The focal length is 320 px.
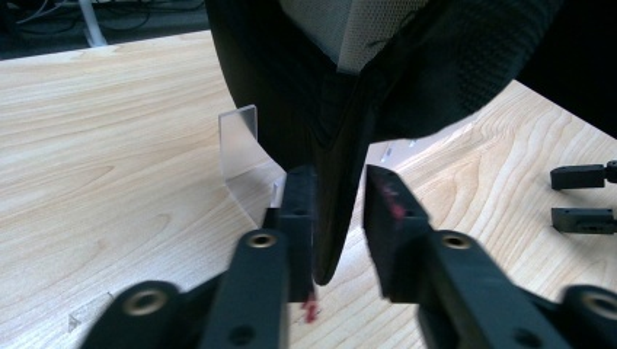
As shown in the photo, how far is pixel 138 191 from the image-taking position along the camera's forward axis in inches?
9.23

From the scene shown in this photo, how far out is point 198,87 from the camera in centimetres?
32.5

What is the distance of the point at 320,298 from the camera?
0.21 m

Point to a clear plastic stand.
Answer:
(240,146)

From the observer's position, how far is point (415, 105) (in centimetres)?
7.6

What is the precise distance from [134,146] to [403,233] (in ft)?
0.83

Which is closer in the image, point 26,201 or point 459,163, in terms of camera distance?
point 26,201

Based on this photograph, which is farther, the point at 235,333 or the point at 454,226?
the point at 454,226

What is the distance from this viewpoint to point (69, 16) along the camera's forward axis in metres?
1.48

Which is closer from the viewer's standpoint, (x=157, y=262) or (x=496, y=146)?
(x=157, y=262)

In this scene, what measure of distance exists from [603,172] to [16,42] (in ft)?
6.04

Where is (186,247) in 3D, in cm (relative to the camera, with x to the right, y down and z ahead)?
(-8.2, 4.9, 21.3)

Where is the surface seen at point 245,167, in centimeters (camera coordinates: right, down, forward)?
(-5.2, -0.6, 25.8)

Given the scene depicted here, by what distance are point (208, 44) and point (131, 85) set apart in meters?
0.12

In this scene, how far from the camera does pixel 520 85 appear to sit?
46.3cm

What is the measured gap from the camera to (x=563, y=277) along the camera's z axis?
253 mm

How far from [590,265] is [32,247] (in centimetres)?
41.7

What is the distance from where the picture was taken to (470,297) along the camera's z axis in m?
0.06
